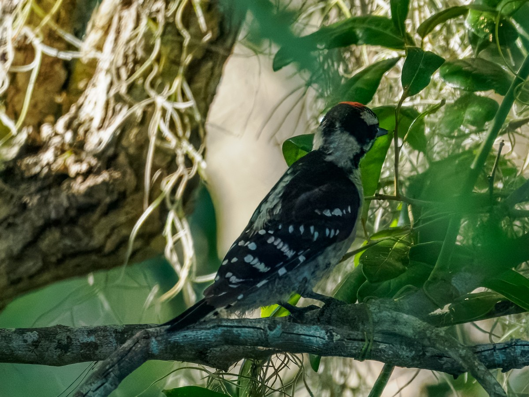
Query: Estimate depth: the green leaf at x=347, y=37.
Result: 15.3 inches.
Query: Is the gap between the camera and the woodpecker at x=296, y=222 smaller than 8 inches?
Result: Nope.
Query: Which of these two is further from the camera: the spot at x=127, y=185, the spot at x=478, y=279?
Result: The spot at x=127, y=185.
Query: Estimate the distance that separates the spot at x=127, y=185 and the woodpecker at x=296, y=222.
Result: 8.1 inches.
